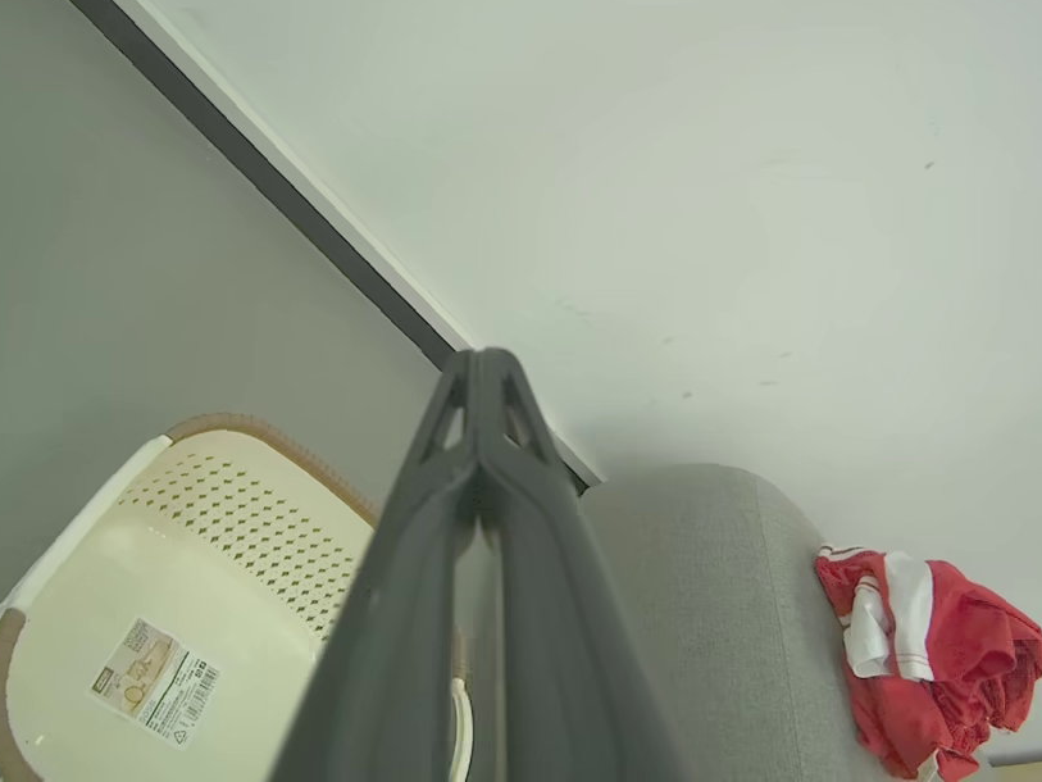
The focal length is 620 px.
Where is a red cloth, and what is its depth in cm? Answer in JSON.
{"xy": [942, 645], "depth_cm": 51.9}
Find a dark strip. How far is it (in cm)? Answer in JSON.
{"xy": [304, 222], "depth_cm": 73.2}
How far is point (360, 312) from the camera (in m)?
0.777
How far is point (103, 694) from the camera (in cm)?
42.5
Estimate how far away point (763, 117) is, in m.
0.587
